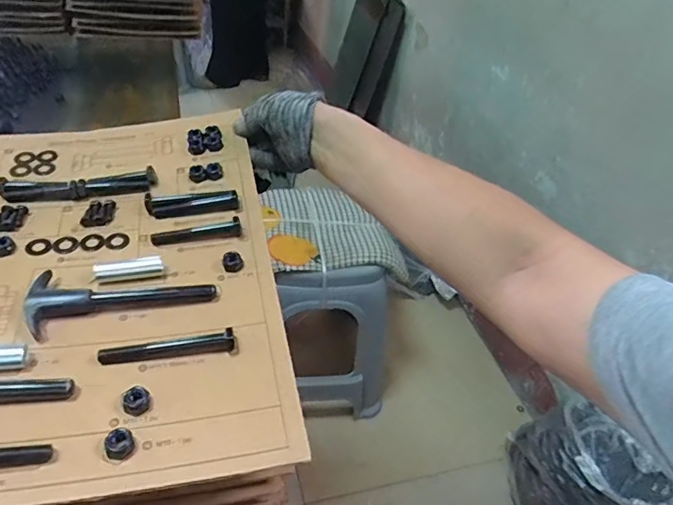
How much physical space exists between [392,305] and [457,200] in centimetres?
117.3

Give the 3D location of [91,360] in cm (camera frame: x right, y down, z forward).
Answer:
(-16.4, 7.2, 31.8)

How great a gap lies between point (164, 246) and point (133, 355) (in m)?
0.108

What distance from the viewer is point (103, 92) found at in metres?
0.972

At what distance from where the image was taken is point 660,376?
0.815ft

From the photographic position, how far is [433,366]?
1542mm

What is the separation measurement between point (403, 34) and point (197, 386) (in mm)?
1800

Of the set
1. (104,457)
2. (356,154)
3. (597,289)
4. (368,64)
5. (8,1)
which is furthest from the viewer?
(368,64)

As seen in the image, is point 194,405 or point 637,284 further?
point 194,405

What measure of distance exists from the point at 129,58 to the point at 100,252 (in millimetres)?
908

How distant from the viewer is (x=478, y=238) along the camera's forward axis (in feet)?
1.181

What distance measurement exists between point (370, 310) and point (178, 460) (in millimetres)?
847

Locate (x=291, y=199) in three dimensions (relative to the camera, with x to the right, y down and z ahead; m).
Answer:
(-0.107, -0.125, 1.153)

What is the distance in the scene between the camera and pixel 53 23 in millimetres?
1141

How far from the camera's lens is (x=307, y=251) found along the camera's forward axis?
1007 mm

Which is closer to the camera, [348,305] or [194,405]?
[194,405]

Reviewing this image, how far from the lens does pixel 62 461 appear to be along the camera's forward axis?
0.880 ft

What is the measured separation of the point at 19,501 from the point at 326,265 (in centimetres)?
78.5

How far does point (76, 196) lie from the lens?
42.9cm

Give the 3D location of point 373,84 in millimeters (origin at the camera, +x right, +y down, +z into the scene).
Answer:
(158, -728, 2110)

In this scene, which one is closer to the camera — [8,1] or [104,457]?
[104,457]

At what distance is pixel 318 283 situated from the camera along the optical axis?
101.3 cm

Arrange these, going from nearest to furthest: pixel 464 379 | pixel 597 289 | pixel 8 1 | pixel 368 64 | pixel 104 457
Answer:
pixel 104 457 < pixel 597 289 < pixel 8 1 < pixel 464 379 < pixel 368 64
